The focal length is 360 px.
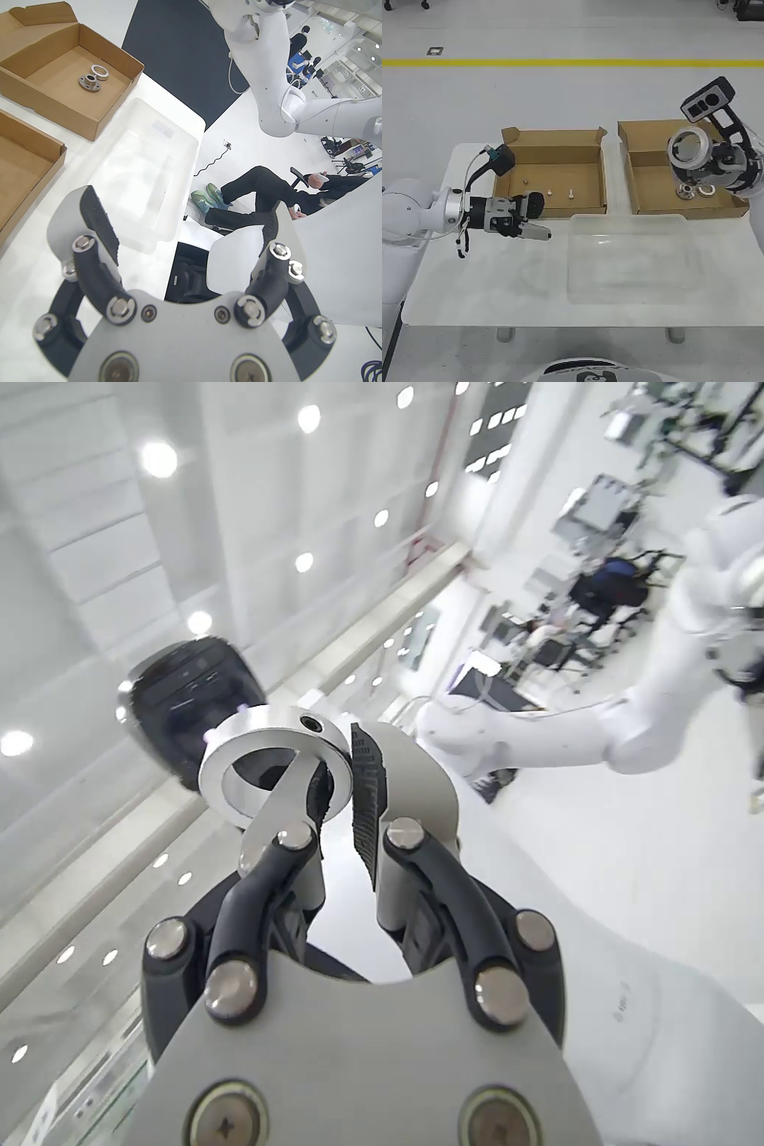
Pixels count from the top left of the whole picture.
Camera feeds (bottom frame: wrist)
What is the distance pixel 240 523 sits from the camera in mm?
3696

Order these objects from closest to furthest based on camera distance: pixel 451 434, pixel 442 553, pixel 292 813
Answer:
pixel 292 813 < pixel 451 434 < pixel 442 553

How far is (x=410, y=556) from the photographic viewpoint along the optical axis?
22.706 feet

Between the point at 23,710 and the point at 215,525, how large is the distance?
8.538ft

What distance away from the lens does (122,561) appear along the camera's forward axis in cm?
305.5

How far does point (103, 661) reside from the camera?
134.13 inches

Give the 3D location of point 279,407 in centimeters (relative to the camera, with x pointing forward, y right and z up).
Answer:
(326.2, -106.0, 363.6)

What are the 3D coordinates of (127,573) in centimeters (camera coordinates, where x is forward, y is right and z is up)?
(315.1, -244.9, 180.8)

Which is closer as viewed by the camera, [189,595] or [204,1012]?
[204,1012]

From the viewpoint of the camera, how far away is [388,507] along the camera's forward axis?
17.962 feet

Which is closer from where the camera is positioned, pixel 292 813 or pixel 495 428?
pixel 292 813

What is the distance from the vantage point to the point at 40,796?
3549mm

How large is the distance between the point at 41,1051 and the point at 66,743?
14.952 ft

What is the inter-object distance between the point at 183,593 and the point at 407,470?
4.137m

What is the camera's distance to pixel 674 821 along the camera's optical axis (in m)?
1.714

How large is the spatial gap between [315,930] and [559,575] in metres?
6.800

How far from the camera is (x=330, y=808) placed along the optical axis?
0.440 ft
